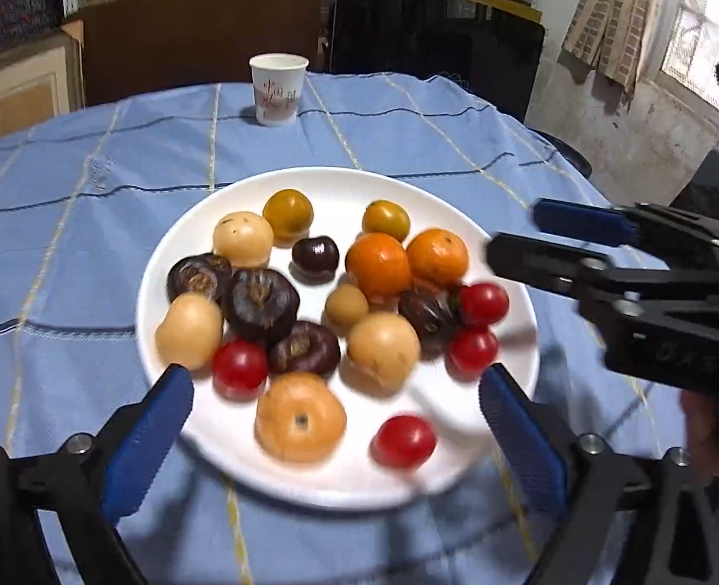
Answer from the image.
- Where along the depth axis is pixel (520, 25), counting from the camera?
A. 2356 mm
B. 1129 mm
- B.
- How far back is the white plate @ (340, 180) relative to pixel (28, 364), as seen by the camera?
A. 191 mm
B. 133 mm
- B.
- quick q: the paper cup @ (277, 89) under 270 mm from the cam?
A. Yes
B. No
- B.
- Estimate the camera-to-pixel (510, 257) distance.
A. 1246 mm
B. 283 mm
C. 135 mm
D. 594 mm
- C.
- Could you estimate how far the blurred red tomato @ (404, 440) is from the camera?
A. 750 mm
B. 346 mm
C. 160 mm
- C.
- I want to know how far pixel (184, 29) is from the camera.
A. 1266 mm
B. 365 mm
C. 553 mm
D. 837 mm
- D.
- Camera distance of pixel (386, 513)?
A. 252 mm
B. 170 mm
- B.
